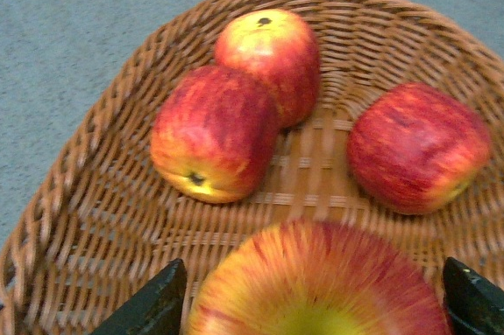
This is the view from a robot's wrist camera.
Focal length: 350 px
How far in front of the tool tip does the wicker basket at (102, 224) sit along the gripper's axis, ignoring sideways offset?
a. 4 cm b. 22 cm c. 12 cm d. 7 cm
d.

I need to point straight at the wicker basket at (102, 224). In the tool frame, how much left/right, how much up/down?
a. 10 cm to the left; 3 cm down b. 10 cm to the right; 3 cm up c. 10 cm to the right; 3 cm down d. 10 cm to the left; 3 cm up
a.

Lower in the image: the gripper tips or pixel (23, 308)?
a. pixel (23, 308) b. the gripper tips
a.

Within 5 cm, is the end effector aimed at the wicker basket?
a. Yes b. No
b.

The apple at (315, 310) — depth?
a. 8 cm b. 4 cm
a.

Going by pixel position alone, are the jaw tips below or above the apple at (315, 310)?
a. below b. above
b.

